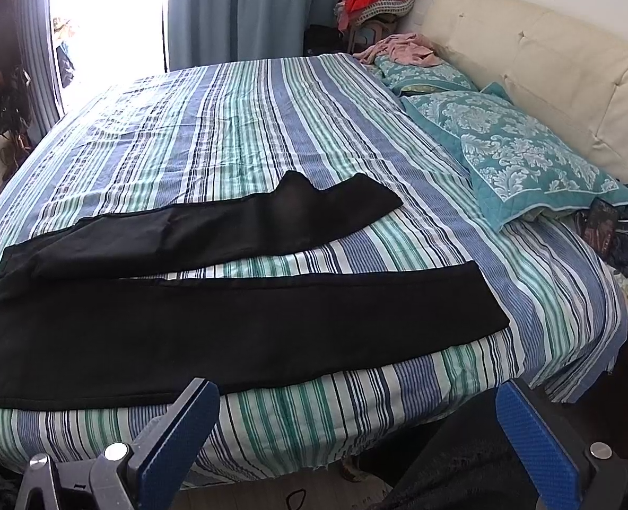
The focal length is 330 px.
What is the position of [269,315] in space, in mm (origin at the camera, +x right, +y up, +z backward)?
(-57, -75, -402)

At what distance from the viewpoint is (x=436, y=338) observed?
14.87 inches

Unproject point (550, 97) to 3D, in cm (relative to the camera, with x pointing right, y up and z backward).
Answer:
(72.3, 53.5, -74.6)

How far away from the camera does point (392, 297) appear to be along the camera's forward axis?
1.386 ft

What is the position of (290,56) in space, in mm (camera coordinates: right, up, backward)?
(-214, 1460, -2072)

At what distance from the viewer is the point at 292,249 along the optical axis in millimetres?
504

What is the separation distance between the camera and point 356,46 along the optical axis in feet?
6.708

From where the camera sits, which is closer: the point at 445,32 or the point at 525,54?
the point at 525,54

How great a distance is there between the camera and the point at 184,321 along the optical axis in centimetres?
39.1

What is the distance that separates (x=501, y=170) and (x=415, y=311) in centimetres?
40.5

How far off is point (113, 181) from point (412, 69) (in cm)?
115.1

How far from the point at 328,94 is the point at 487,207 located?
0.783 meters

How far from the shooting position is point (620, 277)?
44.9 centimetres

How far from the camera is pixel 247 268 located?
1.548 feet

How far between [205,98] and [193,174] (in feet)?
1.938

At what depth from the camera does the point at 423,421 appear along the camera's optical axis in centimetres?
37.0

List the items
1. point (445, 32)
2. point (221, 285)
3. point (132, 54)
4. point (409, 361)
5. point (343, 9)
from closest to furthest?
point (409, 361)
point (221, 285)
point (445, 32)
point (343, 9)
point (132, 54)

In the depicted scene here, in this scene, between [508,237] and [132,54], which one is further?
[132,54]

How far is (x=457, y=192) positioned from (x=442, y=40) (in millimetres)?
1092

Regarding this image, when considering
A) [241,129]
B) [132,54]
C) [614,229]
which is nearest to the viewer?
[614,229]

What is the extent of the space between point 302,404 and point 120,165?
75.3cm

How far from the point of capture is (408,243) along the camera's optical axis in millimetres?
522

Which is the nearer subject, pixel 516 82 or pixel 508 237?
pixel 508 237
